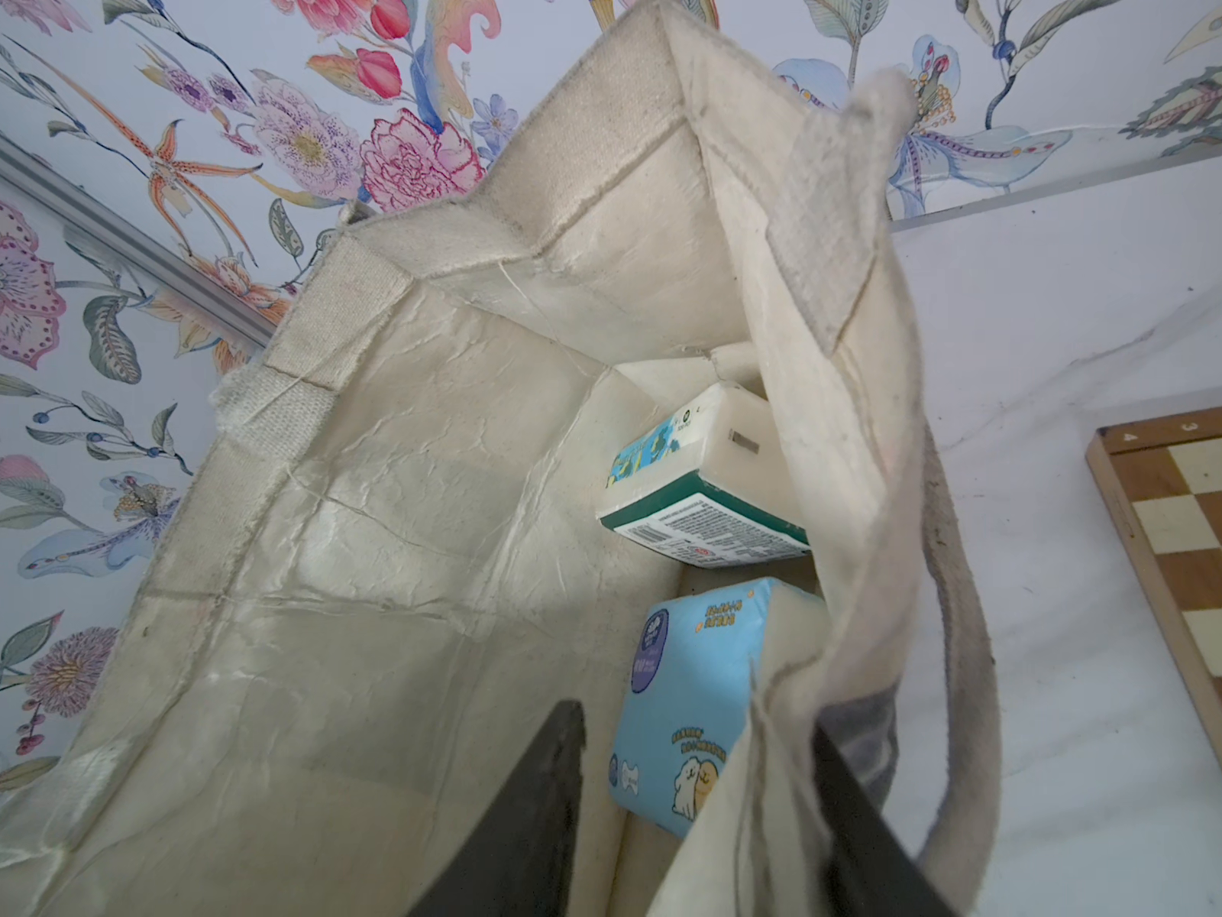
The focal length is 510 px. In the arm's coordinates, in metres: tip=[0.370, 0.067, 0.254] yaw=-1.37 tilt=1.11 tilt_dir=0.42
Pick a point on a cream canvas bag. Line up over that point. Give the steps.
Cream canvas bag: pixel (395, 587)
Spot straight below the gripper: (851, 789)
Error right in the picture ≈ -0.196 m
Error up in the picture ≈ 0.078 m
Picture right, in the arm's axes = (cos(yaw), sin(yaw)) = (cos(-1.37), sin(-1.37)) = (0.199, -0.980)
Picture up, in the arm's axes = (-sin(yaw), cos(yaw)) = (0.980, 0.199)
Move = error right × picture right + error up × picture up = -0.196 × (0.199, -0.980) + 0.078 × (0.980, 0.199) = (0.037, 0.208) m
New position = tip + move = (0.370, 0.067) + (0.037, 0.208) = (0.407, 0.275) m
Distance to move = √(0.037² + 0.208²) = 0.211 m
Lined up before the move (within 0.02 m)? 0.211 ≥ 0.02, so no
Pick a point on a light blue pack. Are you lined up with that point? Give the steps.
Light blue pack: pixel (705, 635)
Spot straight below the gripper: (851, 789)
Error right in the picture ≈ -0.045 m
Error up in the picture ≈ 0.054 m
Picture right, in the arm's axes = (cos(yaw), sin(yaw)) = (cos(-1.37), sin(-1.37)) = (0.199, -0.980)
Picture up, in the arm's axes = (-sin(yaw), cos(yaw)) = (0.980, 0.199)
Move = error right × picture right + error up × picture up = -0.045 × (0.199, -0.980) + 0.054 × (0.980, 0.199) = (0.044, 0.055) m
New position = tip + move = (0.370, 0.067) + (0.044, 0.055) = (0.414, 0.122) m
Distance to move = √(0.044² + 0.055²) = 0.070 m
Lined up (within 0.02 m)? 0.070 ≥ 0.02, so no
